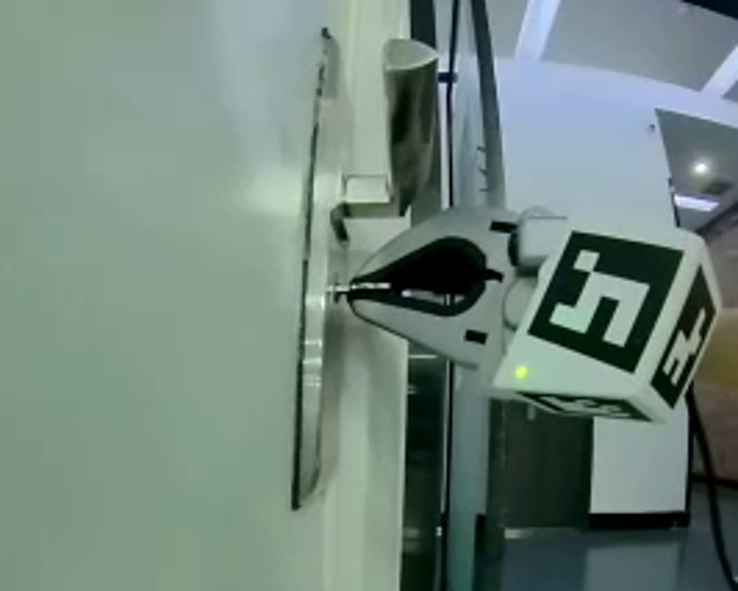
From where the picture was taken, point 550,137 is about 3.25 m away.
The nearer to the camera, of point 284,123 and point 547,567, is point 284,123.
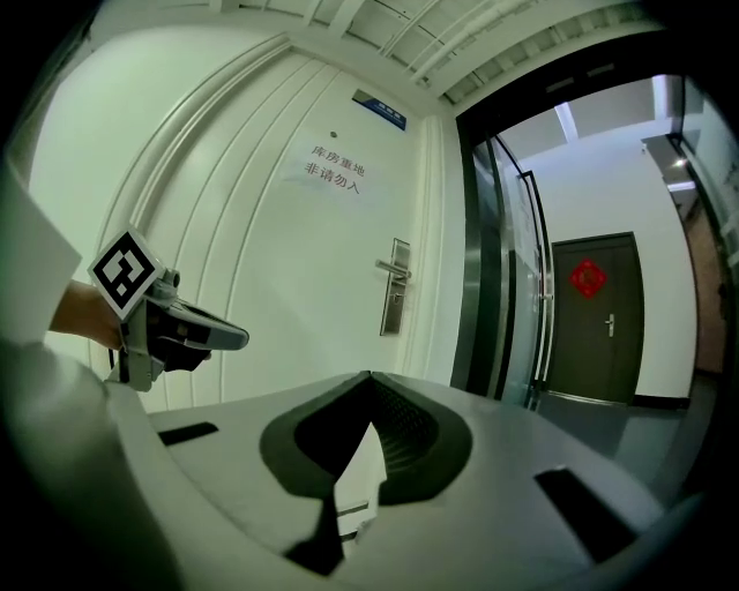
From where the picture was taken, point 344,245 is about 0.50 m away.
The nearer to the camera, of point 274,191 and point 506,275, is point 274,191.
